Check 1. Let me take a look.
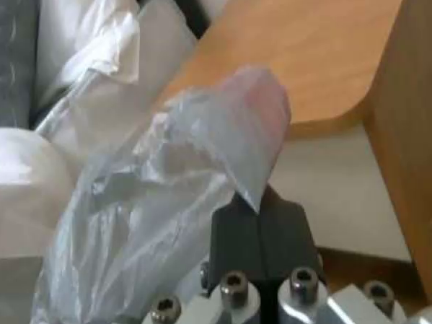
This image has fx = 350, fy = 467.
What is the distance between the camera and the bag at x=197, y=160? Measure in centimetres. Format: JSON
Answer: {"answer_cm": 14.7}
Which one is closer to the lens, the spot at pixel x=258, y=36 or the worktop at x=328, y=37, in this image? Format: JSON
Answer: {"answer": "worktop at x=328, y=37"}
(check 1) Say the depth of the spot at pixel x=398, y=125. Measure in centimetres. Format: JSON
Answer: {"answer_cm": 30.6}
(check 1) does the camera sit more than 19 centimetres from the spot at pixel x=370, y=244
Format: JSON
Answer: {"answer": true}
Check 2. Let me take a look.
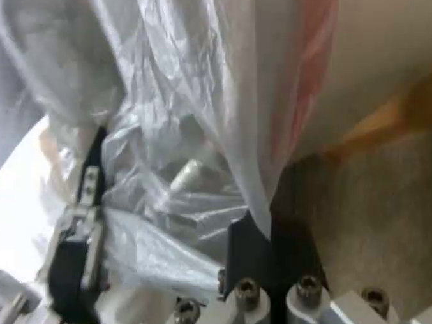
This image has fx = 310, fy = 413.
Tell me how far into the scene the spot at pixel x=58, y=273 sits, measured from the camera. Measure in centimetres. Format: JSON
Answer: {"answer_cm": 26.0}
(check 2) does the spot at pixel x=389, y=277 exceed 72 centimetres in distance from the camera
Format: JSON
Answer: {"answer": false}
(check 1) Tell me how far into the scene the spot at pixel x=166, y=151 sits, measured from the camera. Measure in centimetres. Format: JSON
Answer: {"answer_cm": 14.9}
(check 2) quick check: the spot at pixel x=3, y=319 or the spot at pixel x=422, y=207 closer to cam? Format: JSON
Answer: {"answer": "spot at pixel x=3, y=319"}
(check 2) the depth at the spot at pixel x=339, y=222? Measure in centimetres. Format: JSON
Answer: {"answer_cm": 64.8}
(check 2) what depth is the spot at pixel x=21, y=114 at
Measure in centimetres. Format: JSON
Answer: {"answer_cm": 59.7}
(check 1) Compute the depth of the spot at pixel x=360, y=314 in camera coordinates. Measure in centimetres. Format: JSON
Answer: {"answer_cm": 7.7}
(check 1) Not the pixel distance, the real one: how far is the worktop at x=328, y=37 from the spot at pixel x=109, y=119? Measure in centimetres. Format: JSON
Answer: {"answer_cm": 40.6}
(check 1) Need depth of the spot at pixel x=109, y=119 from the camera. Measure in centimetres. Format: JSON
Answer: {"answer_cm": 62.5}
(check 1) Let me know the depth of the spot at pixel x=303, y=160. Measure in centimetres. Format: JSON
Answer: {"answer_cm": 35.4}
